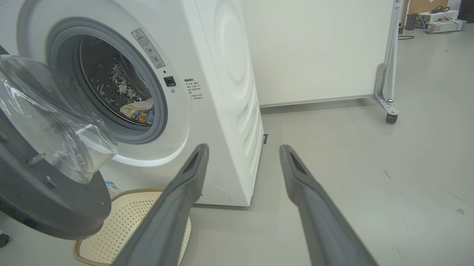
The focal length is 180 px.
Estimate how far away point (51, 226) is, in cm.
22.8
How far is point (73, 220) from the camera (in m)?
0.254
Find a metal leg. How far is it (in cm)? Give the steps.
Location: (392, 113)
Edge pixels: (376, 72), (390, 123)
Size in the image = sqrt((390 - 376)**2 + (123 - 72)**2) = 53 px
Real size ~ 23.9 cm
Distance = focal length * real size / size in the image = 180 * 23.9 / 53 = 81.2 cm
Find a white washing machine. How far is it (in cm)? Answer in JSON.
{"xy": [158, 50], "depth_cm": 34.1}
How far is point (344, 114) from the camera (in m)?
0.908
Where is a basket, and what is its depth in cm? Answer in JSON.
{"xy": [96, 250], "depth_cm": 48.6}
